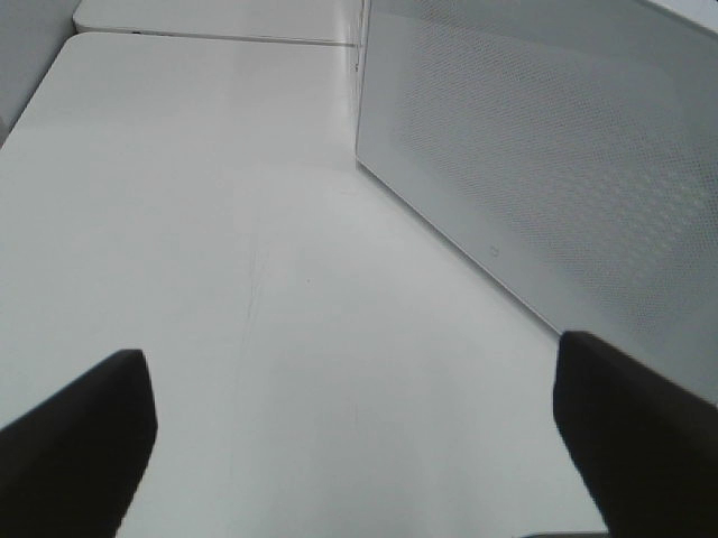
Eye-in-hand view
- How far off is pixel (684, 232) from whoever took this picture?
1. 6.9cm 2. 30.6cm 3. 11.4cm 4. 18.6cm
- 2
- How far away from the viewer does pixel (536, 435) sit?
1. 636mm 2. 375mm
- 2
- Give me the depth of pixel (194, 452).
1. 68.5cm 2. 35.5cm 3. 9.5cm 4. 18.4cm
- 2
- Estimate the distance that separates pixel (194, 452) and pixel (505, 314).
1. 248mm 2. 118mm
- 1
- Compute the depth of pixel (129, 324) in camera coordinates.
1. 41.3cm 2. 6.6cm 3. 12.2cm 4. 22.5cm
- 1
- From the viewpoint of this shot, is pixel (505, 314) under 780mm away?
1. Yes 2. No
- 1
